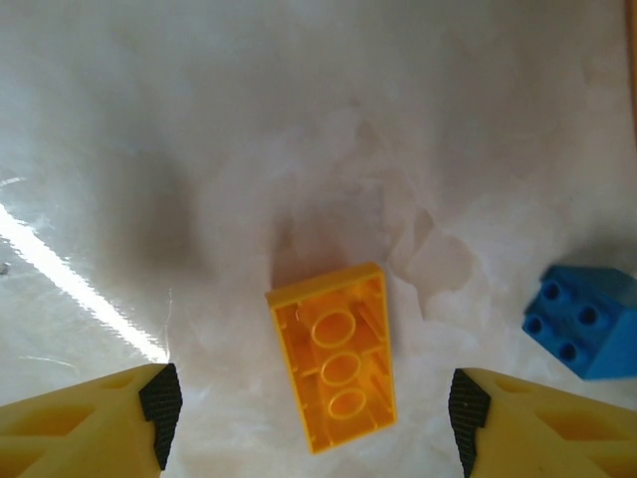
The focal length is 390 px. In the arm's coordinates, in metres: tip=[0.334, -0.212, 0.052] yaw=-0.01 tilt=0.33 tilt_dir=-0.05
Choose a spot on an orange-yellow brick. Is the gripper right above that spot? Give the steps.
Orange-yellow brick: pixel (330, 318)
Spot straight below the gripper: (294, 338)
Offset right in the image ~ 0.011 m
Offset up in the image ~ 0.004 m
Image right, in the arm's axes = (cos(yaw), sin(yaw)) = (cos(-0.01), sin(-0.01)) = (1.000, -0.010)
Image up, in the arm's axes = (-sin(yaw), cos(yaw)) = (0.010, 1.000)
Move = offset right * image right + offset up * image up = 0.011 * (1.000, -0.010) + 0.004 * (0.010, 1.000) = (0.011, 0.004) m
Goal = tip + move = (0.334, -0.212) + (0.011, 0.004) = (0.345, -0.208) m
Length of the move = sqrt(0.011**2 + 0.004**2) = 0.012 m
Lined up (within 0.02 m)? 0.012 < 0.02, so yes
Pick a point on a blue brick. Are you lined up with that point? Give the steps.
Blue brick: pixel (580, 316)
Spot straight below the gripper: (294, 338)
Offset right in the image ~ 0.106 m
Offset up in the image ~ -0.014 m, after correcting for the viewing angle (in raw pixels, the point is above the landing spot)
Image right, in the arm's axes = (cos(yaw), sin(yaw)) = (cos(-0.01), sin(-0.01)) = (1.000, -0.010)
Image up, in the arm's axes = (-sin(yaw), cos(yaw)) = (0.010, 1.000)
Move = offset right * image right + offset up * image up = 0.106 * (1.000, -0.010) + (-0.014) * (0.010, 1.000) = (0.106, -0.015) m
Goal = tip + move = (0.334, -0.212) + (0.106, -0.015) = (0.440, -0.227) m
Length of the move = sqrt(0.106**2 + (-0.015)**2) = 0.107 m
Lined up (within 0.02 m)? 0.107 >= 0.02, so no
